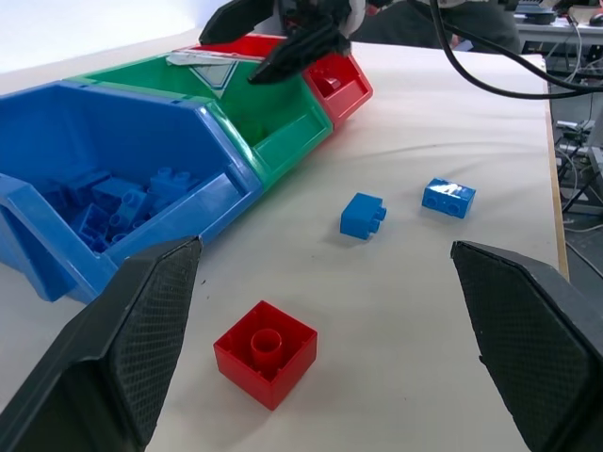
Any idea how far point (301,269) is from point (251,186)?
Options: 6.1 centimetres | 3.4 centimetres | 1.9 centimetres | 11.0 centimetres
6.1 centimetres
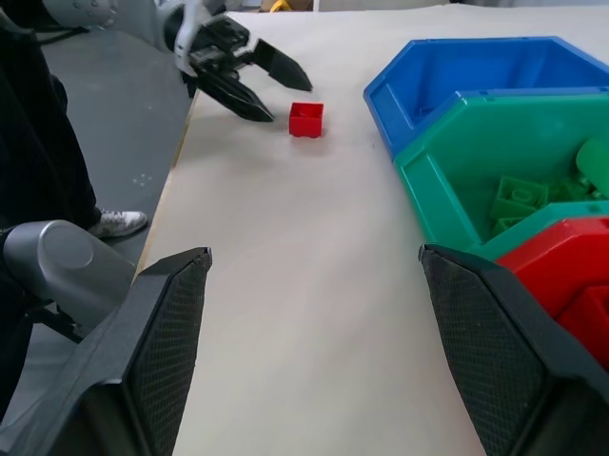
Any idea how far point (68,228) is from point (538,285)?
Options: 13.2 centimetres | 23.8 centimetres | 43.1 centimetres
43.1 centimetres
